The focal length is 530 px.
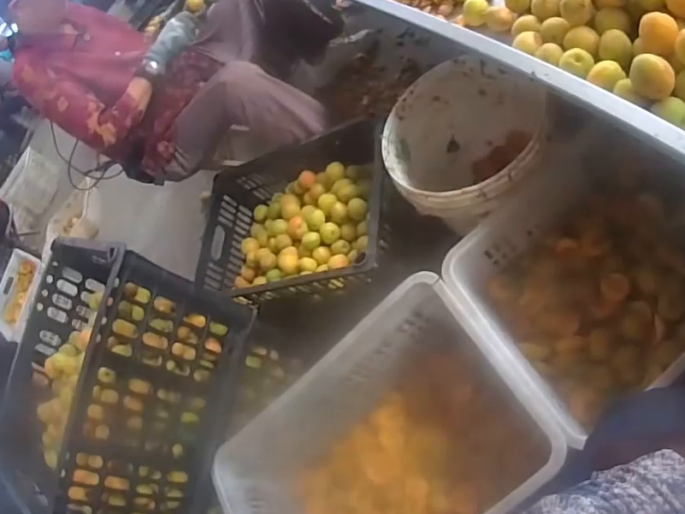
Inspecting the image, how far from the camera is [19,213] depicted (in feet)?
9.20

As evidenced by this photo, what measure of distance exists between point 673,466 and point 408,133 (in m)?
0.72

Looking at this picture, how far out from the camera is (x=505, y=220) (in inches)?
29.39

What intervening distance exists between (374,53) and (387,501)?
1.21m

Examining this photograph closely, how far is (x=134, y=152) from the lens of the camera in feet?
3.86

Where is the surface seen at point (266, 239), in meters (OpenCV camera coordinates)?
(-0.171, -0.038, 1.182)

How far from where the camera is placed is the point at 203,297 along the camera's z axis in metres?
0.86

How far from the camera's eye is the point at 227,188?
1.21 metres

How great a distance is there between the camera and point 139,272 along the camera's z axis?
29.67 inches

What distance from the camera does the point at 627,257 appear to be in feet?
2.33

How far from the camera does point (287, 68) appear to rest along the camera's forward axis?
1.75 meters

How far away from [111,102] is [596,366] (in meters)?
1.11

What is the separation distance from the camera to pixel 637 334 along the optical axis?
0.64m

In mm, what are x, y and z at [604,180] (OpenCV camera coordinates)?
(425, -119, 773)

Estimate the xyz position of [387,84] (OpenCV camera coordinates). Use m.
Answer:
(0.123, -0.478, 1.409)
